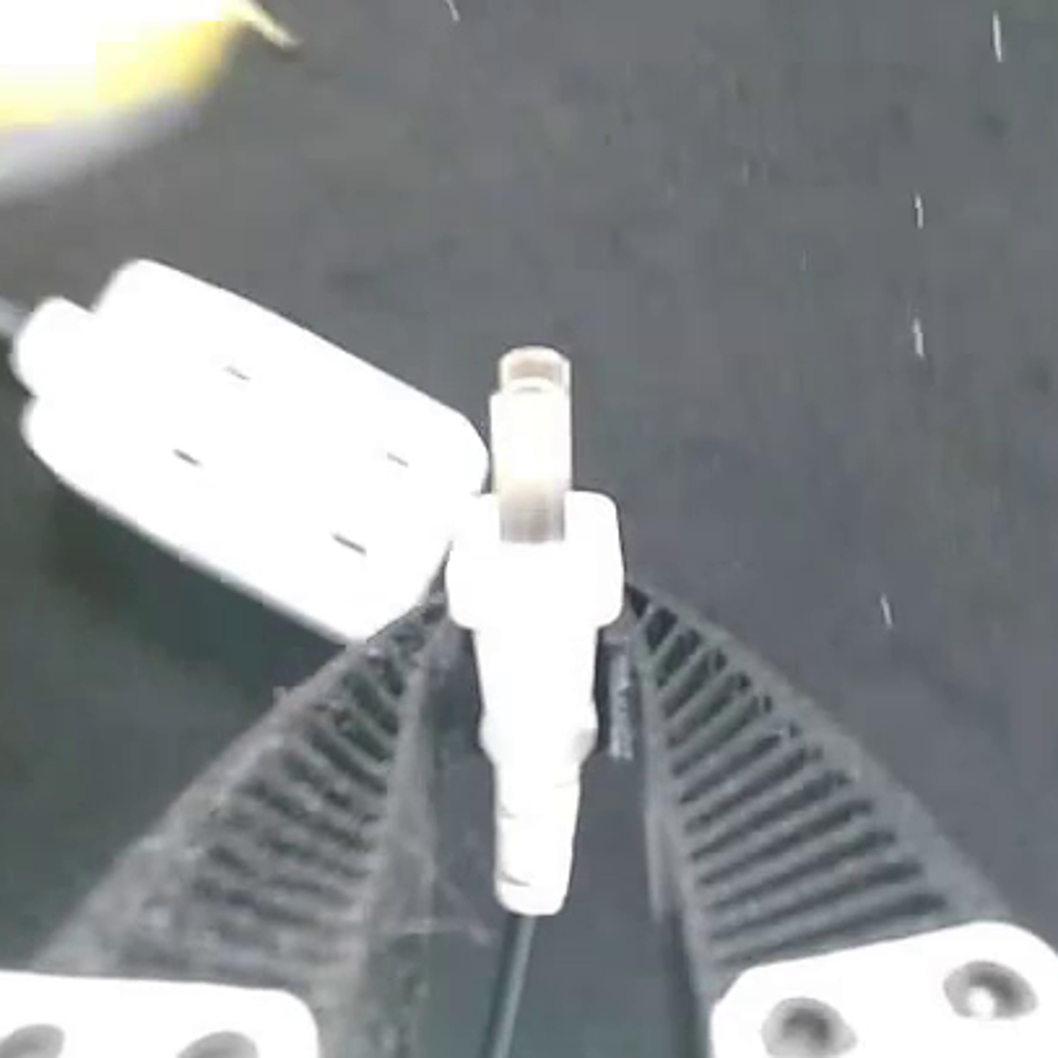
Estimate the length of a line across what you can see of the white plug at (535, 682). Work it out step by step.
Physical size ≈ 5.3 cm
Opposite edges: (535, 349), (535, 913)
Apparent size = 913 - 349 = 564 px
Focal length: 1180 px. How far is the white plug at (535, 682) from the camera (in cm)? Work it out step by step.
Distance from the camera = focal length · physical size / apparent size = 1180 · 5.3 / 564 = 11.1 cm
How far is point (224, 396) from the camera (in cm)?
14.4
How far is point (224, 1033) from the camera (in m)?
0.070
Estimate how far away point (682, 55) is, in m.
0.196
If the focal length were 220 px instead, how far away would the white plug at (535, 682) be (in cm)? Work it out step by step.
Distance from the camera = focal length · physical size / apparent size = 220 · 5.3 / 564 = 2.1 cm
